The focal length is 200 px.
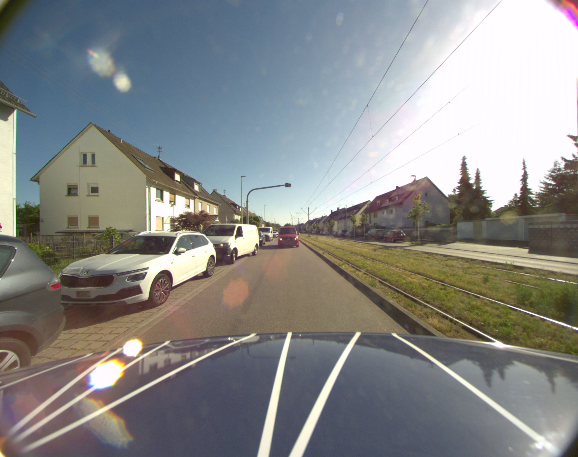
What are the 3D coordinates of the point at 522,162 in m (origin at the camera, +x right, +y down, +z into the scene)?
(38.15, -11.26, 33.32)

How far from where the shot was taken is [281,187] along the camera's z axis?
1807 cm

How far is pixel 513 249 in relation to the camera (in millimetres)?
15634

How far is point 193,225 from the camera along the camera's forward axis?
17.8 m

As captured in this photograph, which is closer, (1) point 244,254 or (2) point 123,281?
(2) point 123,281

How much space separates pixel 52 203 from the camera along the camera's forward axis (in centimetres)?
1706

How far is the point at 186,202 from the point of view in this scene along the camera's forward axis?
957 inches

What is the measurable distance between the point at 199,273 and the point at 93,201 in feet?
59.8

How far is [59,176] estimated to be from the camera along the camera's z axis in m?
17.1

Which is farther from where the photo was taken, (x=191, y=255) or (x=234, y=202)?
(x=234, y=202)

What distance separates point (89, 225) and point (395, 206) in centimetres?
4728

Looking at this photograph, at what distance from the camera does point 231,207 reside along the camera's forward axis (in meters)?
46.2

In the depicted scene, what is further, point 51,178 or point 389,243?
point 389,243

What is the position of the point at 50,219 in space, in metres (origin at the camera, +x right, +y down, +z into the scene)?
(-20.23, -0.97, 17.10)

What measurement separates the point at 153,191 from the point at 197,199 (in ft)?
28.6

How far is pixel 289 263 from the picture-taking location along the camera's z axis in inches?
407

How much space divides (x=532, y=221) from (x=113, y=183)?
36260 millimetres

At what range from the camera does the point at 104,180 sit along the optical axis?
17124 mm

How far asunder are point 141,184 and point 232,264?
13.9 meters

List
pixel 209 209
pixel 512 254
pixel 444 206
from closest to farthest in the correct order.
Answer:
pixel 512 254 → pixel 209 209 → pixel 444 206

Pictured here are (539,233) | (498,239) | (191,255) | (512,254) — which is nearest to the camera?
(191,255)

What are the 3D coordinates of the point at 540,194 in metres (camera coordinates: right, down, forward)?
(43.61, -6.27, 35.36)

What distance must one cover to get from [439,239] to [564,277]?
17686 millimetres
